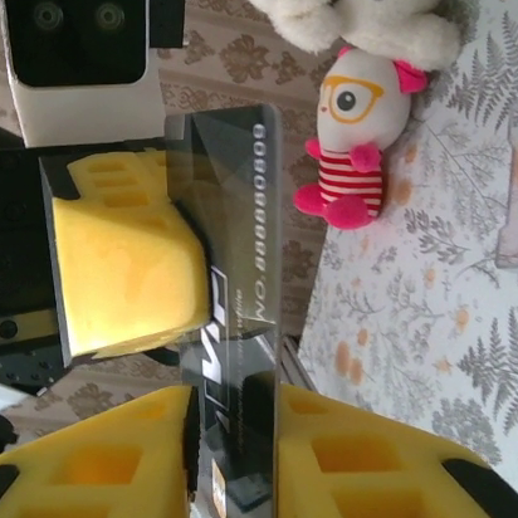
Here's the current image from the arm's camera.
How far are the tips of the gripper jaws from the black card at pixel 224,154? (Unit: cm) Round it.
5

